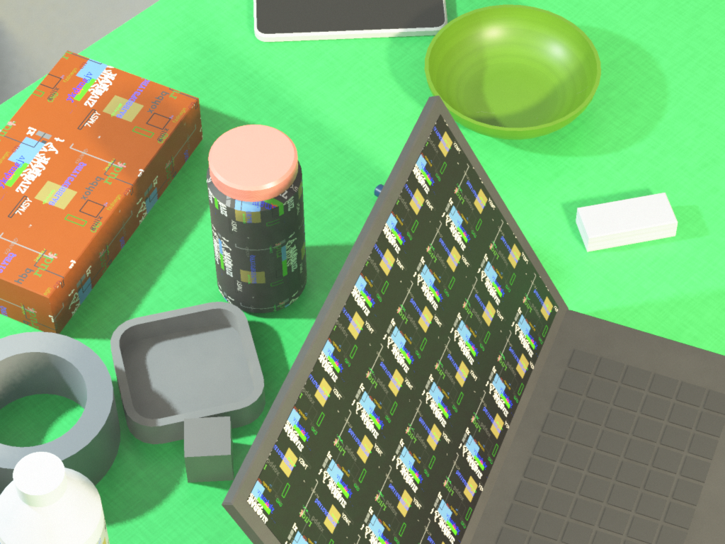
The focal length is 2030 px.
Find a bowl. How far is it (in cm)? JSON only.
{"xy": [512, 71], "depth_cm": 156.6}
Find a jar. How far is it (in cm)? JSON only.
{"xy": [257, 218], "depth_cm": 133.8}
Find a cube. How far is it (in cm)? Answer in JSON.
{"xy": [208, 449], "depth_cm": 131.7}
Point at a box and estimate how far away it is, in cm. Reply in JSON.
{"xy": [83, 180], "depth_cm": 144.3}
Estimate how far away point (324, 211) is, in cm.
148.4
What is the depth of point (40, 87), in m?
1.50
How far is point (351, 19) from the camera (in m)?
1.60
